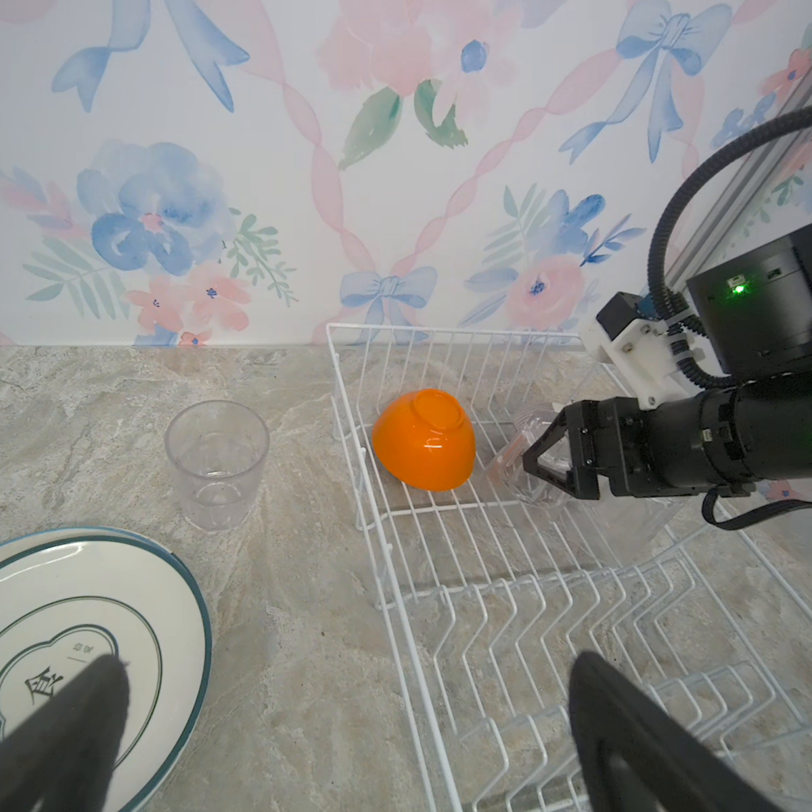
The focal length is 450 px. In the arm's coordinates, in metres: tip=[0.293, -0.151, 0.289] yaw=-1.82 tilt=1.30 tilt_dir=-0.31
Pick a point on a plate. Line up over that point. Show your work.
Plate: at (72, 596)
Where the gripper would land: below the picture
Gap right in the picture ≈ -0.151 m
Gap up in the picture ≈ 0.126 m
Picture right, in the arm's axes = (cos(yaw), sin(yaw)) = (cos(-1.82), sin(-1.82)) = (-0.247, -0.969)
Picture up, in the arm's axes = (-sin(yaw), cos(yaw)) = (0.969, -0.247)
Move = gap right · picture right + gap up · picture up = -0.151 · (-0.247, -0.969) + 0.126 · (0.969, -0.247) = (0.159, 0.115) m
Goal = tip + move = (0.293, -0.151) + (0.159, 0.115) = (0.452, -0.036) m
Distance to move = √(0.159² + 0.115²) = 0.196 m
Already lined up (within 0.02 m)? 0.196 ≥ 0.02, so no
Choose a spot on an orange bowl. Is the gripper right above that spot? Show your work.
Orange bowl: at (423, 438)
Where the gripper would land: below the picture
Gap right in the picture ≈ 0.122 m
Gap up in the picture ≈ 0.285 m
Picture right, in the arm's axes = (cos(yaw), sin(yaw)) = (cos(-1.82), sin(-1.82)) = (-0.247, -0.969)
Picture up, in the arm's axes = (-sin(yaw), cos(yaw)) = (0.969, -0.247)
Move = gap right · picture right + gap up · picture up = 0.122 · (-0.247, -0.969) + 0.285 · (0.969, -0.247) = (0.246, -0.189) m
Goal = tip + move = (0.293, -0.151) + (0.246, -0.189) = (0.539, -0.340) m
Distance to move = √(0.246² + (-0.189)²) = 0.310 m
Lined up (within 0.02 m)? 0.310 ≥ 0.02, so no
